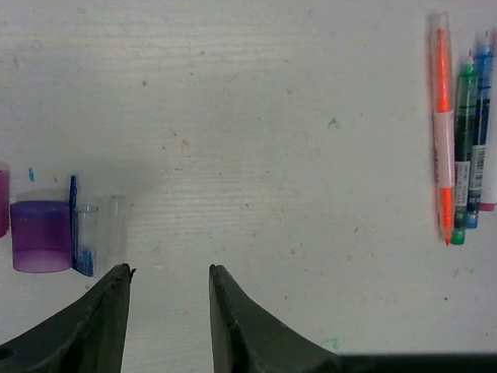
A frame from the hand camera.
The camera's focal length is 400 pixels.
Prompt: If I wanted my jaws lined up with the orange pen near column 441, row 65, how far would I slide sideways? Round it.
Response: right: 0.15 metres

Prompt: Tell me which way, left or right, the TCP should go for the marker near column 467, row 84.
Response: right

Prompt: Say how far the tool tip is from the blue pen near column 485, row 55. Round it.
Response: about 0.22 metres

